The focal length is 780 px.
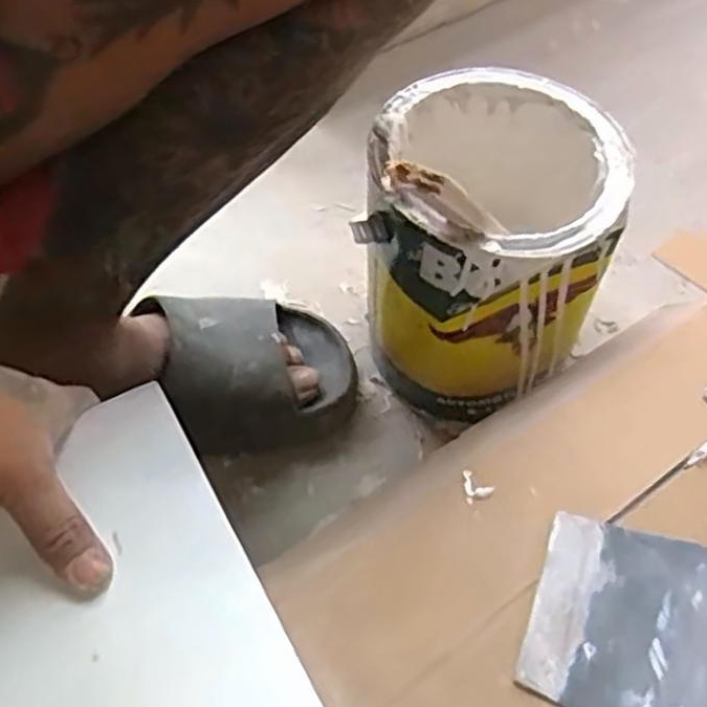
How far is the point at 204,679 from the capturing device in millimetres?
348

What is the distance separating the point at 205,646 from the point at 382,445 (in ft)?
0.821

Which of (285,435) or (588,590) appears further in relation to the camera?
(285,435)

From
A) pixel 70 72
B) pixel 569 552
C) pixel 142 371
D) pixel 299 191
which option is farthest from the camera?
pixel 299 191

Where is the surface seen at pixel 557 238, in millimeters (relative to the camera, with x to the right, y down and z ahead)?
(120, -68, 443)

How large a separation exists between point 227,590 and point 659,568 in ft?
0.678

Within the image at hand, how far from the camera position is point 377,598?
0.391m

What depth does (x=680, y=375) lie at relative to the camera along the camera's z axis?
1.506 ft

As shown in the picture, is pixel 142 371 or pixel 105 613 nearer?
pixel 105 613

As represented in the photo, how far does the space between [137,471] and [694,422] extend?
0.301m

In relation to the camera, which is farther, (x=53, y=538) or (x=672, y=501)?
(x=672, y=501)

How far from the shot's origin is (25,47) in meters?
0.335

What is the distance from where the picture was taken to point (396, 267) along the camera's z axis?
1.583ft

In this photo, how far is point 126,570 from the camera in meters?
0.373

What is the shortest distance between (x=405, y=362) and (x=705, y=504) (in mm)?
233

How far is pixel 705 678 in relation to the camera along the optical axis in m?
0.354

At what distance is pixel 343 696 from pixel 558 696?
0.315 ft

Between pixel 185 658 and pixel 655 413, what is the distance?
27.9 cm

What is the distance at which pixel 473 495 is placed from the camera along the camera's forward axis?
0.411 meters

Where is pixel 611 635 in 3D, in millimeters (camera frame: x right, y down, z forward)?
(121, 130, 365)

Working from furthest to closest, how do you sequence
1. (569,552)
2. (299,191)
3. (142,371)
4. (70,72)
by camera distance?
(299,191)
(142,371)
(569,552)
(70,72)

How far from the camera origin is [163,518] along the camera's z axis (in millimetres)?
386

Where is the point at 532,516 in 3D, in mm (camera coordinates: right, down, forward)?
(93, 83, 401)
